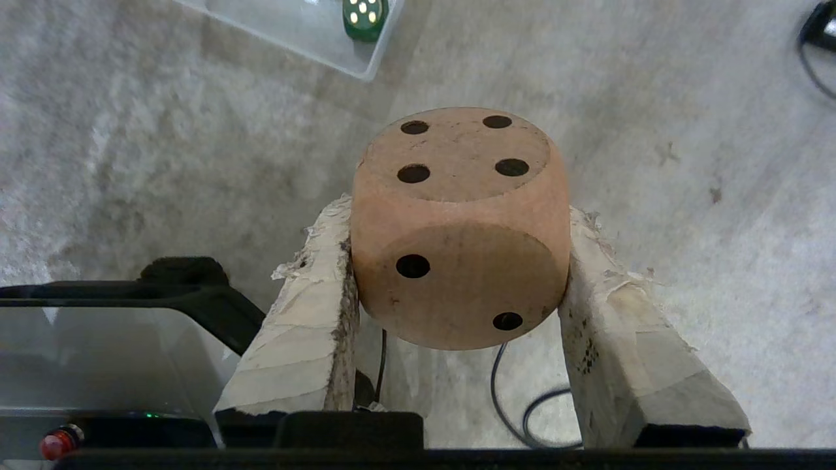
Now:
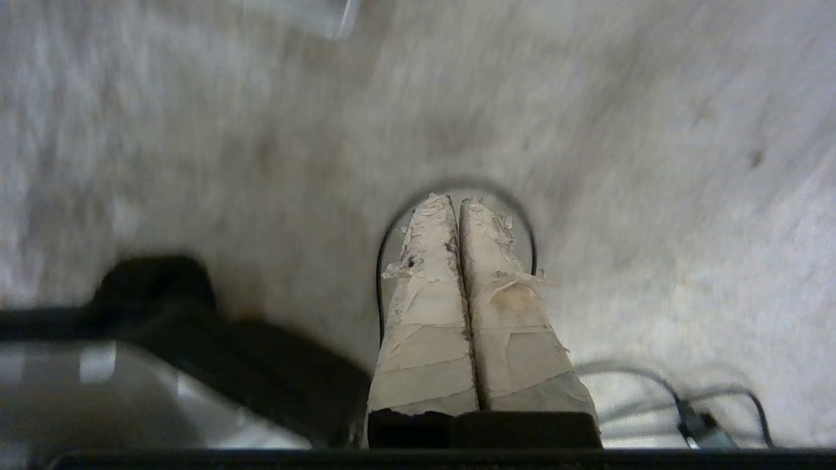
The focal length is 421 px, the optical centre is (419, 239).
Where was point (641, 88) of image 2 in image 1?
[614, 132]
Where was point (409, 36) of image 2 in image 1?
[421, 84]
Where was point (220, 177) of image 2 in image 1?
[251, 194]
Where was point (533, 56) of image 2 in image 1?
[524, 103]
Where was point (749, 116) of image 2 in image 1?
[707, 159]
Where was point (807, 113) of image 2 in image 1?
[755, 159]
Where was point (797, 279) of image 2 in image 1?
[763, 306]
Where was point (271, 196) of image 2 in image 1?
[294, 212]
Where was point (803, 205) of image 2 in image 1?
[761, 238]
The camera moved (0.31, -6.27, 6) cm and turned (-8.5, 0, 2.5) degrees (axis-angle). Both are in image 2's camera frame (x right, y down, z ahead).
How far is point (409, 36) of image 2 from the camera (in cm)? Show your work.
Match in image 1: (421, 84)
Lens distortion: small
With the camera's turn undone = (421, 84) rotated by (8.5, 0, -2.5) degrees = (412, 8)
Disparity in y = 8 − 36 = -28 px
Pixels from centre = 8 − 239 = -231 px
Depth = (focal length × move down − pixels from centre × move ahead) / disparity = (421 × (-6.27) − (-231) × 6) / (-28) = (-2639.67 − (-1386)) / (-28) = -1253.67 / (-28) = 44.8 cm
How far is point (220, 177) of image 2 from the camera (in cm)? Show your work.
Match in image 1: (251, 194)
Lens distortion: small
With the camera's turn undone = (251, 194) rotated by (8.5, 0, -2.5) degrees = (243, 137)
Disparity in y = 137 − 177 = -40 px
Pixels from centre = 137 − 239 = -102 px
Depth = (focal length × move down − pixels from centre × move ahead) / disparity = (421 × (-6.27) − (-102) × 6) / (-40) = (-2639.67 − (-612)) / (-40) = -2027.67 / (-40) = 50.7 cm
